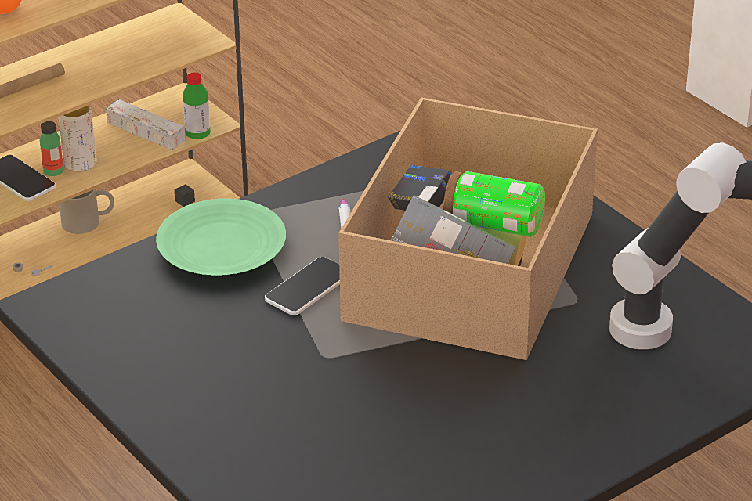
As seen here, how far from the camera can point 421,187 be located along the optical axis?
329.2 centimetres

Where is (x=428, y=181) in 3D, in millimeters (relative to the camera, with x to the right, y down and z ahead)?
(82, -109, 3296)

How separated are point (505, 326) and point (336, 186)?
0.528 metres

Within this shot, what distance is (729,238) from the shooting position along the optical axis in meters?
4.493

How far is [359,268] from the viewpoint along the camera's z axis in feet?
10.481

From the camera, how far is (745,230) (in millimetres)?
4515

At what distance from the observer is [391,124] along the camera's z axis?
191.24 inches

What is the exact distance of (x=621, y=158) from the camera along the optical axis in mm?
4740

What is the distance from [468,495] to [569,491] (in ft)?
0.472

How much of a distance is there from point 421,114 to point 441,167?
10.8cm

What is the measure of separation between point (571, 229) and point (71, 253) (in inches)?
57.85

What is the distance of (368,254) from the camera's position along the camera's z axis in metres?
3.173

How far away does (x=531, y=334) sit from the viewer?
3187mm

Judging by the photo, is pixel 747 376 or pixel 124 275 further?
pixel 124 275

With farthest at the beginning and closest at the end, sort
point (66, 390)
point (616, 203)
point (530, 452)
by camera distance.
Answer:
point (616, 203) > point (66, 390) > point (530, 452)

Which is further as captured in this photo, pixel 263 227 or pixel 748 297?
pixel 748 297

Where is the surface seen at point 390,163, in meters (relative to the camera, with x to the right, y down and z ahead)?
(0.023, -0.138, 3.349)
